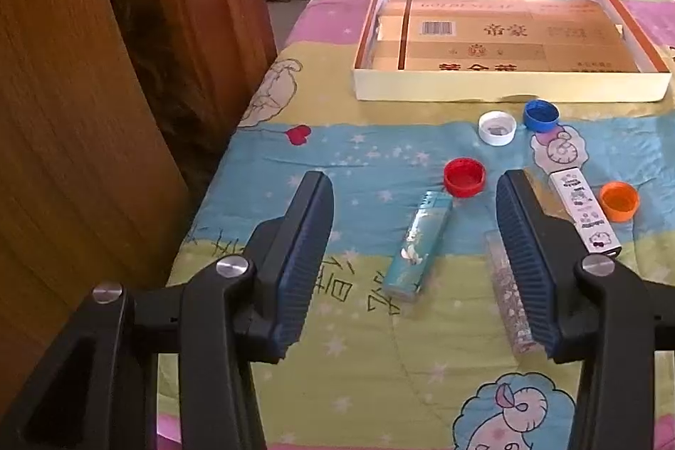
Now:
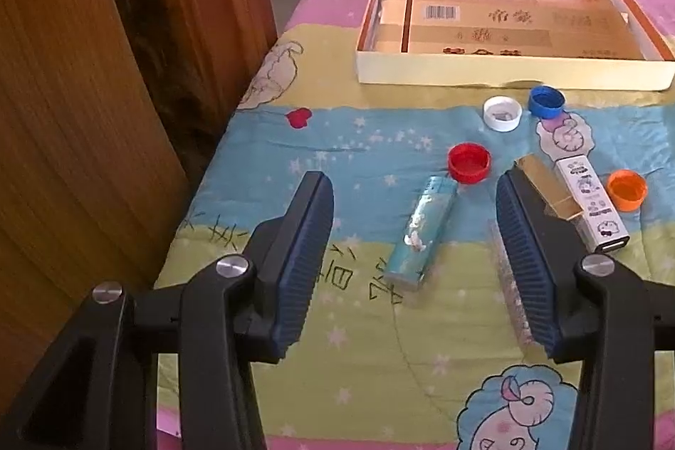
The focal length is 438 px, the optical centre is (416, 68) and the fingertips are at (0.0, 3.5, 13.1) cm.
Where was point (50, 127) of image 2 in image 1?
[54, 145]
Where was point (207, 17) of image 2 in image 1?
[207, 35]
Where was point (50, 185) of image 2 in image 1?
[54, 201]
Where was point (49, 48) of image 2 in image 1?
[51, 69]
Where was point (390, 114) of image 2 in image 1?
[387, 130]
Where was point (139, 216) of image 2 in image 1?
[141, 229]
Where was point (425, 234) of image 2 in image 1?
[421, 248]
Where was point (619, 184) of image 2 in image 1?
[611, 195]
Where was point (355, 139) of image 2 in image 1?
[353, 155]
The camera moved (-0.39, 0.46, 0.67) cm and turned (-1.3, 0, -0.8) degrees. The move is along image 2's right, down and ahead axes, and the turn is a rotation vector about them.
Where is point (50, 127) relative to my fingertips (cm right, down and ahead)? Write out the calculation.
In image 1: (54, 145)
Lens distortion: too large to triangulate
Estimated depth ≈ 16.2 cm
Right of the camera ≈ -18.5 cm
Down from the camera ≈ 3.0 cm
From the fingertips = (right, down, depth) − fingertips = (-18.5, 3.0, 16.2) − (0.0, 3.5, 13.1) = (-18.5, -0.5, 3.1) cm
Would the fingertips close on that exact spot? no
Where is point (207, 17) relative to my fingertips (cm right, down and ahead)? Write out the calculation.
In image 1: (207, 35)
Lens distortion: too large to triangulate
Estimated depth ≈ 32.3 cm
Right of the camera ≈ -16.9 cm
Down from the camera ≈ -4.1 cm
From the fingertips = (right, down, depth) − fingertips = (-16.9, -4.1, 32.3) − (0.0, 3.5, 13.1) = (-16.9, -7.6, 19.2) cm
Would the fingertips close on that exact spot? no
